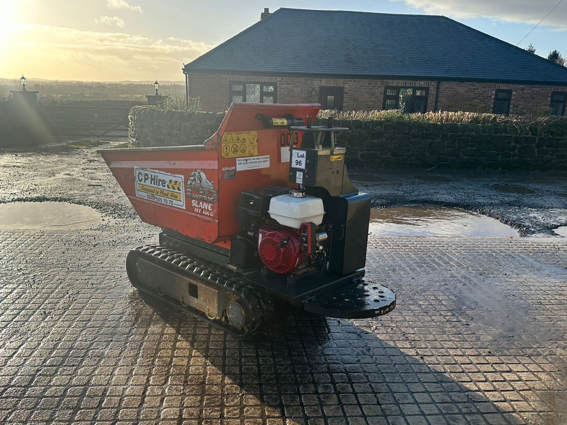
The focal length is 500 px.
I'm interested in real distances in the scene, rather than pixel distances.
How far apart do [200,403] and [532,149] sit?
16.5 m

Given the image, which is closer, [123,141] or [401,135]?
[401,135]

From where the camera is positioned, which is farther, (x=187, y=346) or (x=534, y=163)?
(x=534, y=163)

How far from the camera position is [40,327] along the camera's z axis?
17.4ft

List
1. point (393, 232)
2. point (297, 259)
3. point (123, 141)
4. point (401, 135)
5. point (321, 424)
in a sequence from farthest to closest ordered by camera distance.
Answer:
1. point (123, 141)
2. point (401, 135)
3. point (393, 232)
4. point (297, 259)
5. point (321, 424)

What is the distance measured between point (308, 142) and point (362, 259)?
4.59ft

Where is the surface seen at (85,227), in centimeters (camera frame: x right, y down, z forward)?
(-365, 28, 913)

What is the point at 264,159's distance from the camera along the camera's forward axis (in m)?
5.39

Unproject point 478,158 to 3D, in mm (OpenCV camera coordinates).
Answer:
(6740, -1863, 17182)

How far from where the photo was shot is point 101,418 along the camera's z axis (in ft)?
12.7

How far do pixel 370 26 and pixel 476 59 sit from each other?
20.0 feet

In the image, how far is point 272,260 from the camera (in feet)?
15.8

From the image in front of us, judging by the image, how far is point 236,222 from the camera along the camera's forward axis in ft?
17.3

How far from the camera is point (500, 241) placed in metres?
9.12

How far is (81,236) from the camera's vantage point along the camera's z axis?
860 cm

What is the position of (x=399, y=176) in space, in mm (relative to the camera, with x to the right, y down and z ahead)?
(3703, -1132, 15799)

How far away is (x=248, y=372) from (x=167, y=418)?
3.06 feet

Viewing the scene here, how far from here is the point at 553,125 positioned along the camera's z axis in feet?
57.1

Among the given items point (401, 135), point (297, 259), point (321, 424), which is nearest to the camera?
point (321, 424)

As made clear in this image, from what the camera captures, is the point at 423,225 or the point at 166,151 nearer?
the point at 166,151

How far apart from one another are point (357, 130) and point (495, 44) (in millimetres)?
15617

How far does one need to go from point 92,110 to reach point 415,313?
24980mm

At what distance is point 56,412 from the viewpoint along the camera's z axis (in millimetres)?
3915
